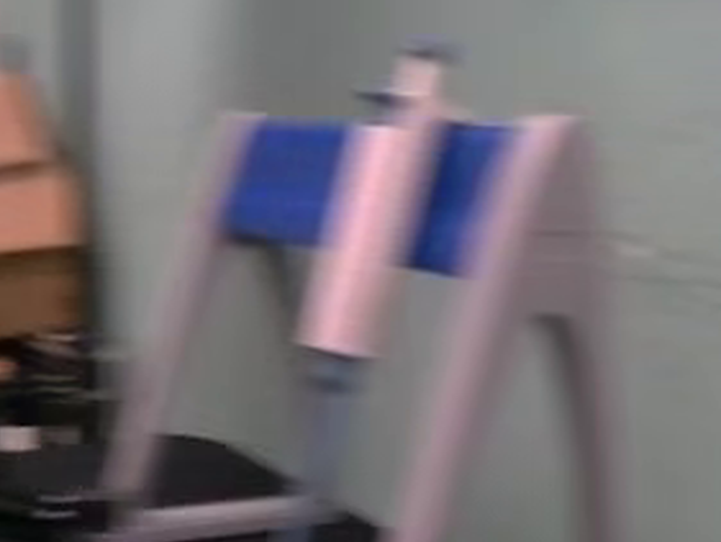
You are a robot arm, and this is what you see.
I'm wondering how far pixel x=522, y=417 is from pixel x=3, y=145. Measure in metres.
1.196

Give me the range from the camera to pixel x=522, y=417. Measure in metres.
0.961

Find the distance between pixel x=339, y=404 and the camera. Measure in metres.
0.461

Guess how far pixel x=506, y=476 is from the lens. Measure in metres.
0.979

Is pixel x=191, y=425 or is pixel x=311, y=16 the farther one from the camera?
pixel x=191, y=425

